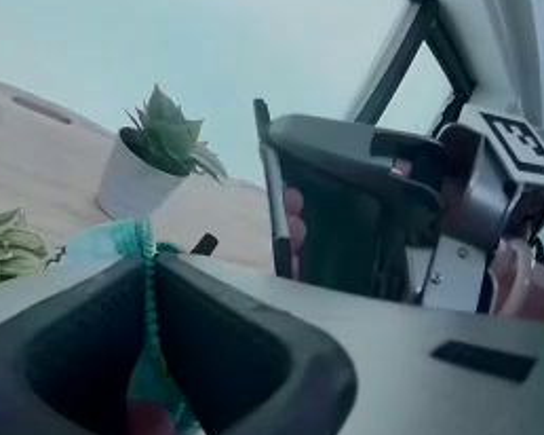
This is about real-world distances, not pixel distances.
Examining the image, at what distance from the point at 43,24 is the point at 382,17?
4.536 ft

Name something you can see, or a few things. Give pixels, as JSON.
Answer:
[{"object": "soft teal pouch", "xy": [106, 239]}]

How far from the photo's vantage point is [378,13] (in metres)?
1.266

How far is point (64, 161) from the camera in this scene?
0.385 meters

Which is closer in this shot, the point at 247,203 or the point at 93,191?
the point at 93,191

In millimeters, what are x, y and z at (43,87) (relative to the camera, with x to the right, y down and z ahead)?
(-635, -342, 688)

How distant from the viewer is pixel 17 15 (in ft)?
1.714

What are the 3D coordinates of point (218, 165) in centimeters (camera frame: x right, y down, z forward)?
(-6.7, -6.5, 41.2)

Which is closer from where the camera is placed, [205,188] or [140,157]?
[140,157]

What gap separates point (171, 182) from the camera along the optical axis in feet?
1.207

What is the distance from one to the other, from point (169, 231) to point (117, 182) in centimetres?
12.1

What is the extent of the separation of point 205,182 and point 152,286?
61.6 centimetres

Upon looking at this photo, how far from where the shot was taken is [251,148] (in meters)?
1.306

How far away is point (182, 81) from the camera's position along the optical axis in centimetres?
93.7

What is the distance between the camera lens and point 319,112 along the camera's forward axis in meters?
1.409

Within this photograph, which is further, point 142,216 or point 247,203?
point 247,203

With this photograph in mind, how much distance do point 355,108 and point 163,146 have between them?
1.333 meters

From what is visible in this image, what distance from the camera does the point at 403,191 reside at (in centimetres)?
18.4
